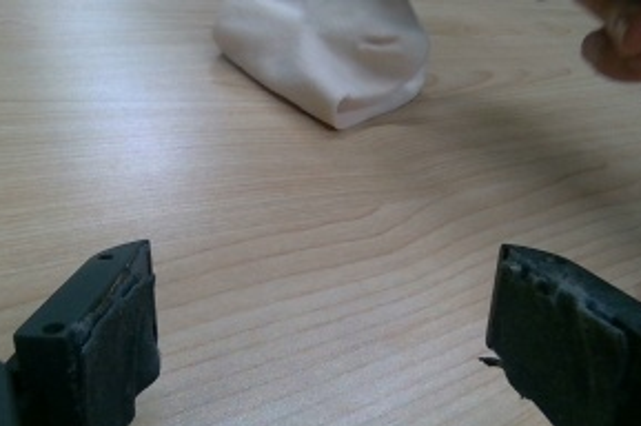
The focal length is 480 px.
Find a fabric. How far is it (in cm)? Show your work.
Location: (336, 52)
Endpoints: (236, 64), (424, 64)
Span in pixels = 424 - 236 = 188 px
True span ≈ 9.2 cm
Distance = focal length * true span / span in pixels = 480 * 9.2 / 188 = 23.5 cm
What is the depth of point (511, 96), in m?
0.29
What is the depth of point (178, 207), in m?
0.17
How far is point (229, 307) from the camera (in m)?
0.14
